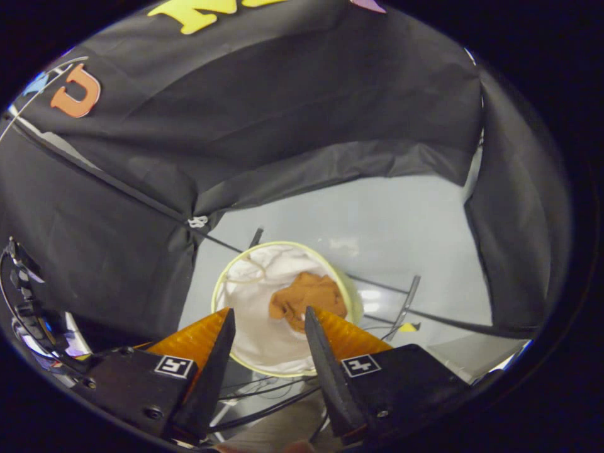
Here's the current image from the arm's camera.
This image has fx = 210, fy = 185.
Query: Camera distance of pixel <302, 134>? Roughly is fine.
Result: 749 mm
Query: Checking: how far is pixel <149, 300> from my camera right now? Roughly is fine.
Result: 957 mm
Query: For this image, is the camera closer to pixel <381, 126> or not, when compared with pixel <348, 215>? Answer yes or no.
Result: Yes
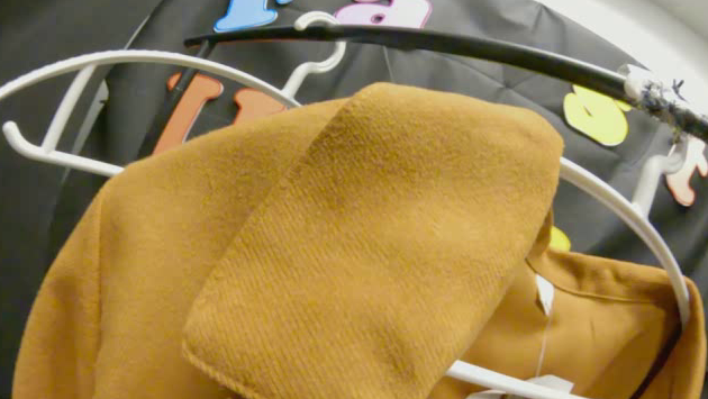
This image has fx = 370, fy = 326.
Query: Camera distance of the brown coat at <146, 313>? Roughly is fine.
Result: 70 mm
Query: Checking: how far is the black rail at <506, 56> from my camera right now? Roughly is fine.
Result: 165 mm
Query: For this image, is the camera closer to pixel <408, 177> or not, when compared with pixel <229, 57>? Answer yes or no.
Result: Yes
